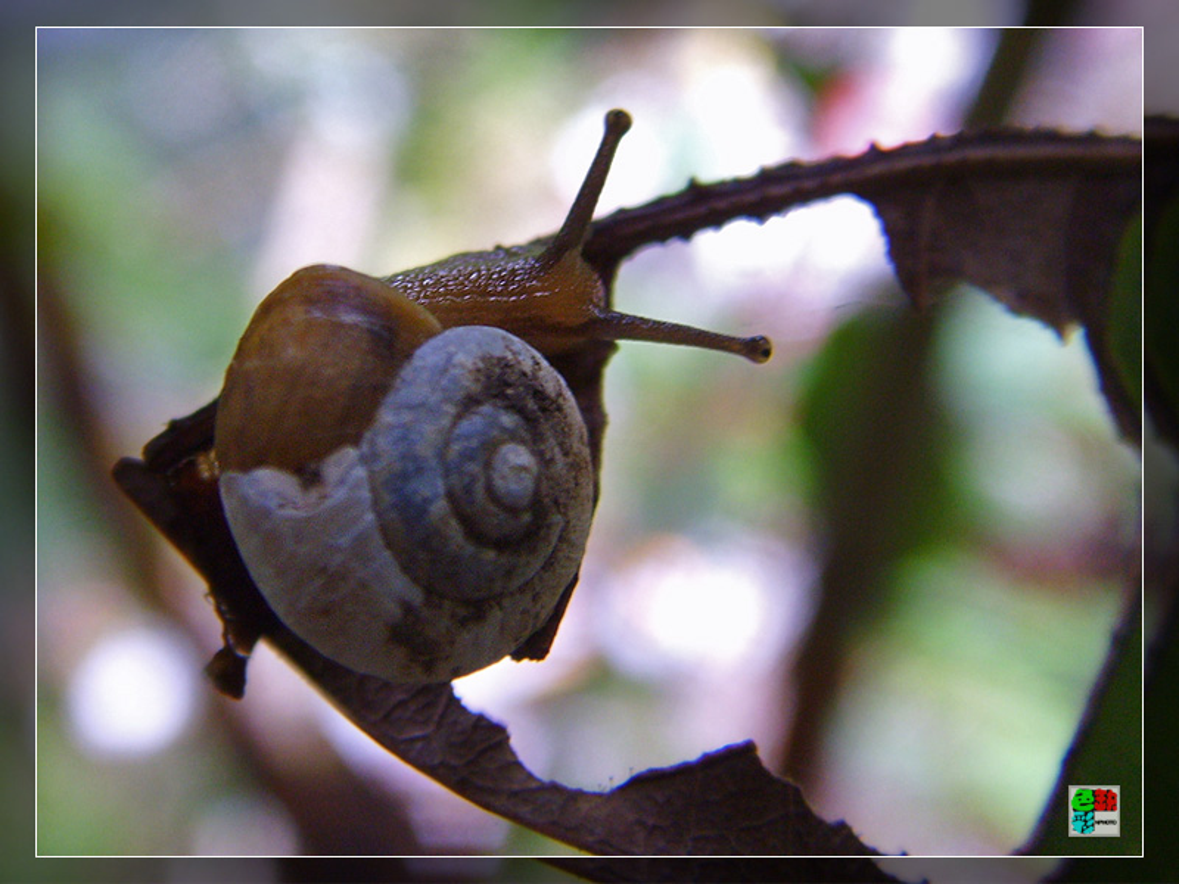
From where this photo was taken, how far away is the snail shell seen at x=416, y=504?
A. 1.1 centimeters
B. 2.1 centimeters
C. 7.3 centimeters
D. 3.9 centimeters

D

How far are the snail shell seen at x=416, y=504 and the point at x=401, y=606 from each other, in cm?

0.4 centimeters

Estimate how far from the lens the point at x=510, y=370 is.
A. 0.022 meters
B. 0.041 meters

B

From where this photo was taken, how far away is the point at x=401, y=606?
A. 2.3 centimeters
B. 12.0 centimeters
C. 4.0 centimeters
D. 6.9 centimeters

C

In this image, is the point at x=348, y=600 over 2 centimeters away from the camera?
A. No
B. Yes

B

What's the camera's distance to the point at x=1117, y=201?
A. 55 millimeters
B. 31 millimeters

A

